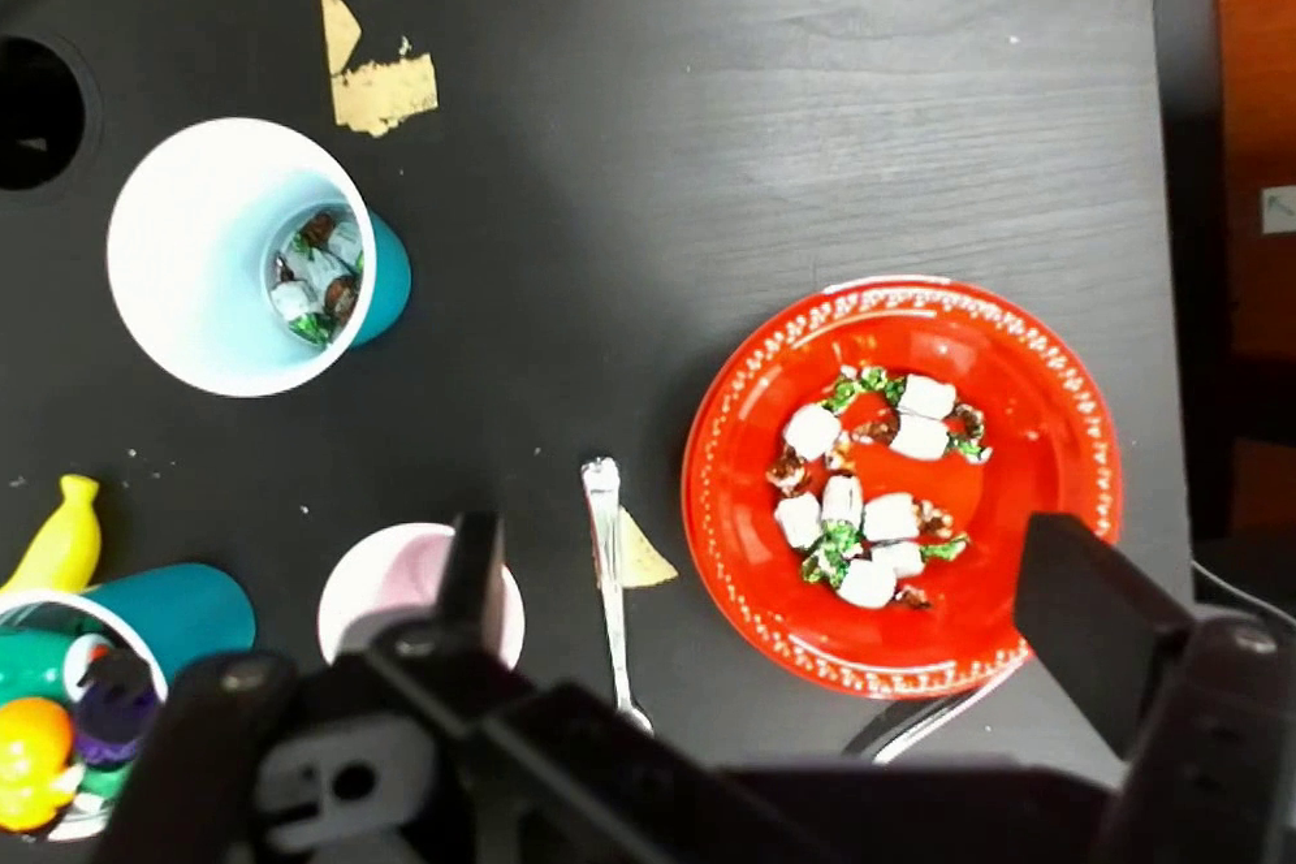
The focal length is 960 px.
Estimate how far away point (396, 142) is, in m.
0.444
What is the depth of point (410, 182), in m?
0.446
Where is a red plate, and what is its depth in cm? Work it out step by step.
Pixel: (914, 324)
Endpoints: (767, 654), (1025, 313)
Apparent span = sqrt((1025 - 767)^2 + (654 - 313)^2) = 428 px
True span: about 17.4 cm
Distance = focal length * true span / apparent span = 960 * 17.4 / 428 = 39.0 cm
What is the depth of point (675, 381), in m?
0.446
